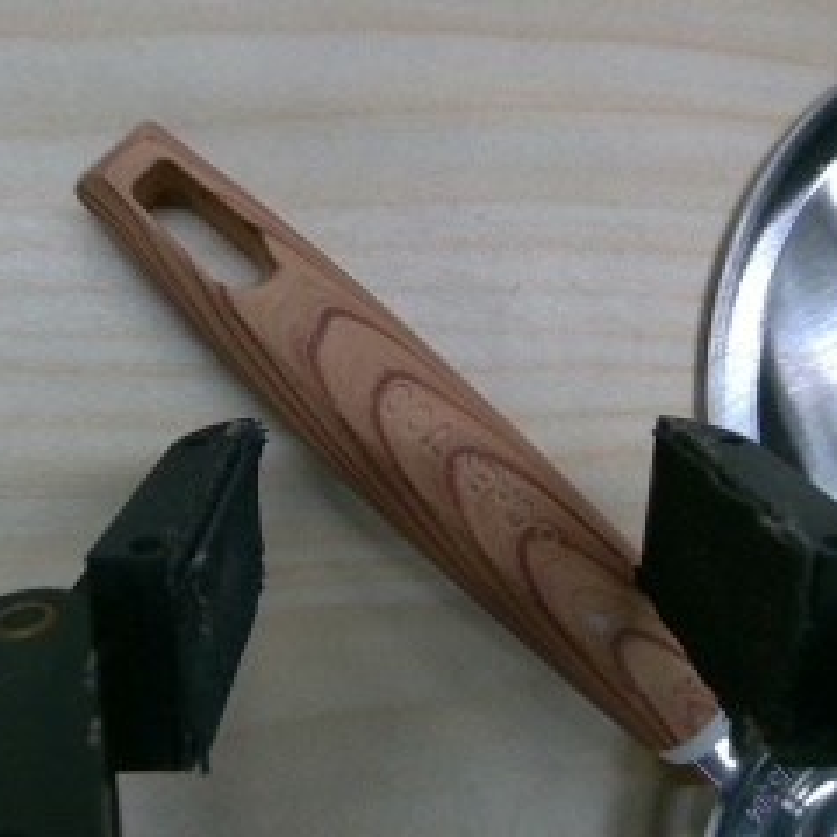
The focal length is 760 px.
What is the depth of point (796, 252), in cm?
14.5
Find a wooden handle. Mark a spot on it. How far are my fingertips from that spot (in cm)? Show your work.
Where the fingertips would meet: pixel (458, 469), depth: about 11.4 cm
Wooden handle: pixel (388, 434), depth: about 11.3 cm
Forward = object depth - fingertip depth = 11.3 - 11.4 = -0.1 cm
Right of the fingertips: about -1.0 cm
Down from the fingertips: about -0.5 cm
Distance = sqrt(forward^2 + right^2 + down^2) = sqrt((-0.1)^2 + (-1.0)^2 + (-0.5)^2) = 1.1 cm
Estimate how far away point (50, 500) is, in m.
0.11
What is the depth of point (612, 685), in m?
0.10
